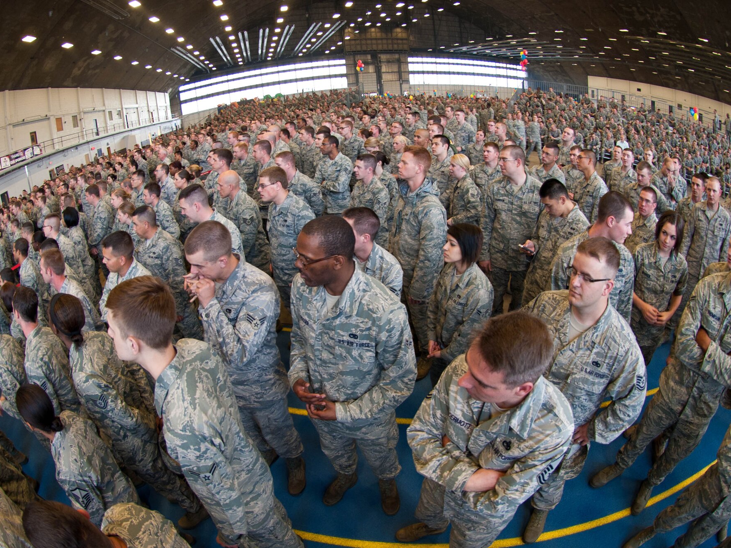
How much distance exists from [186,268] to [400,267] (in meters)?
3.96

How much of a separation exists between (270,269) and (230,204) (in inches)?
42.8

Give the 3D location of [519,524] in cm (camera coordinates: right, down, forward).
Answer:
(105, 172, 316)

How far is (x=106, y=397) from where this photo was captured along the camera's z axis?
287 centimetres

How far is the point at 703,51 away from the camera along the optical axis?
71.1 ft

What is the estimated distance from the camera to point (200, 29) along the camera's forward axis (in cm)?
2399

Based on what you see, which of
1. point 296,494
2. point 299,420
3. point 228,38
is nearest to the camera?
point 296,494

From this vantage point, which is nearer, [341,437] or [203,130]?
[341,437]

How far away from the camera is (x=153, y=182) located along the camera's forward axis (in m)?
6.20

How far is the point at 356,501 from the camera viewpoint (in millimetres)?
3357

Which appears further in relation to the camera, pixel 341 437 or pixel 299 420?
pixel 299 420

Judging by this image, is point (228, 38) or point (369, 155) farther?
point (228, 38)

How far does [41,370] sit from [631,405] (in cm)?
370

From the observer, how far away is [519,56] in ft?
144

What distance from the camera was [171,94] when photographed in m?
41.0

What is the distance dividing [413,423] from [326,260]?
0.90m

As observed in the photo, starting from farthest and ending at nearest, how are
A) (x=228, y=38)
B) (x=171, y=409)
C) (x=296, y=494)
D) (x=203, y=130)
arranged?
1. (x=228, y=38)
2. (x=203, y=130)
3. (x=296, y=494)
4. (x=171, y=409)

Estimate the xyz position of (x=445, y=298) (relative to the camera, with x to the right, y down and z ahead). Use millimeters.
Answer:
(605, 190, 3498)

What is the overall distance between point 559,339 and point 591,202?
3.86 m

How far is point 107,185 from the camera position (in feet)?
29.8

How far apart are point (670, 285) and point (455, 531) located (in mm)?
2902

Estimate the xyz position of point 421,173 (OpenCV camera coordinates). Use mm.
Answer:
(531, -962, 4359)

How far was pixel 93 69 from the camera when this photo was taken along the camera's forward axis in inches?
875
